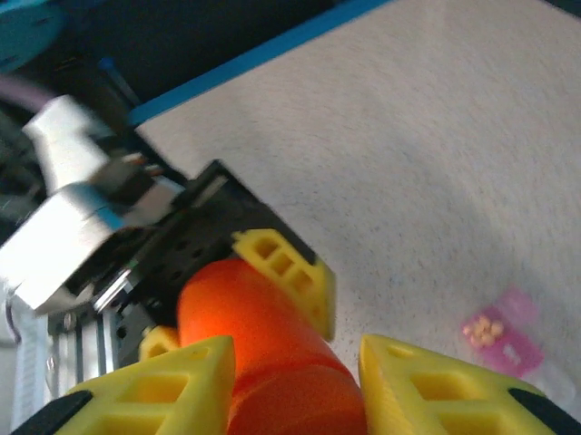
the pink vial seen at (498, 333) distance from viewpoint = 0.312 meters
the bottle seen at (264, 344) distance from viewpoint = 0.109 meters
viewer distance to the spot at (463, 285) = 0.354 meters
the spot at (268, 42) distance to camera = 0.684 meters
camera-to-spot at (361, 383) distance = 0.092 meters
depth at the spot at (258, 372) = 0.097 meters
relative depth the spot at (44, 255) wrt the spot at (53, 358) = -0.316 meters
